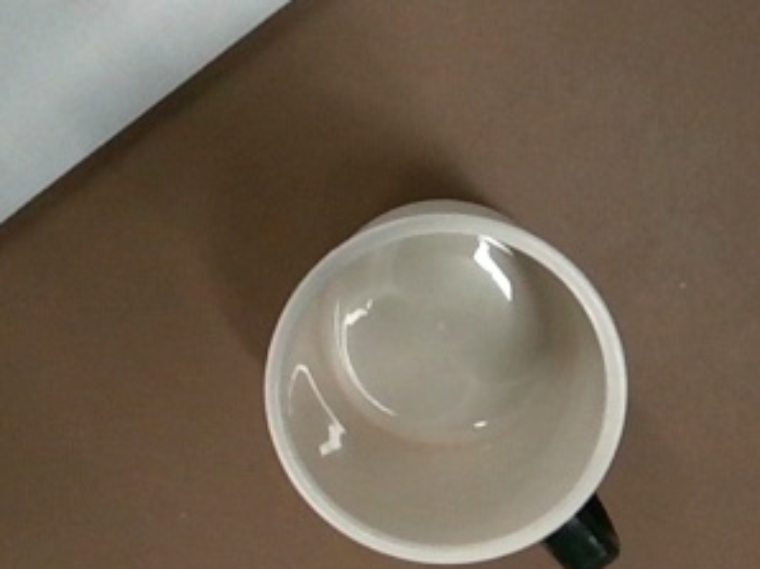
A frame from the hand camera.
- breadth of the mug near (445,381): 0.095m.
